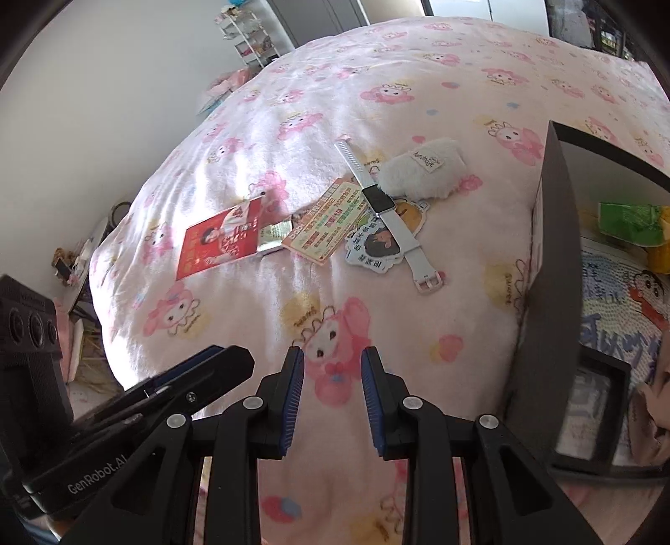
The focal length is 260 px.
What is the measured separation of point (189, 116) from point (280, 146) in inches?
77.64

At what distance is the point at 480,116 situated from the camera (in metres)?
0.246

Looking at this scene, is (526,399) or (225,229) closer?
(526,399)

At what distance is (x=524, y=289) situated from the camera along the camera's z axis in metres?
0.170

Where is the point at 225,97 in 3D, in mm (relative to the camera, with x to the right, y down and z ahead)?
(-804, -1446, 1459)

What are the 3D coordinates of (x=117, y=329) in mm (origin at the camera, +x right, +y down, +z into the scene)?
(-290, 58, 260)

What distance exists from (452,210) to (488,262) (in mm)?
62

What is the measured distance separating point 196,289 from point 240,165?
216 mm

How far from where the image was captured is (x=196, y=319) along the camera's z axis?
25.5cm

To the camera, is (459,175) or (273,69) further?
(273,69)

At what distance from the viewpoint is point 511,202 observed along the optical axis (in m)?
0.197

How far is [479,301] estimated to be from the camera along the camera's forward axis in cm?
17.7

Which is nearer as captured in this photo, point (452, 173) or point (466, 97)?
point (452, 173)

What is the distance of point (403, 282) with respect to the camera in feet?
0.679

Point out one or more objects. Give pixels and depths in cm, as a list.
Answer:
- white-strapped watch (385, 205): 24.3 cm
- fluffy white pouch (423, 172): 21.4 cm
- round sticker (375, 247): 23.2 cm
- red photo card (220, 243): 30.1 cm
- black box (549, 293): 11.1 cm
- colourful leaflet (331, 220): 26.3 cm

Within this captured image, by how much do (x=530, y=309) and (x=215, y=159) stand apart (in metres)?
0.516

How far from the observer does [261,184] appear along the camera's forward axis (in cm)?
32.8

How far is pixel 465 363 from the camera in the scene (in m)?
0.161
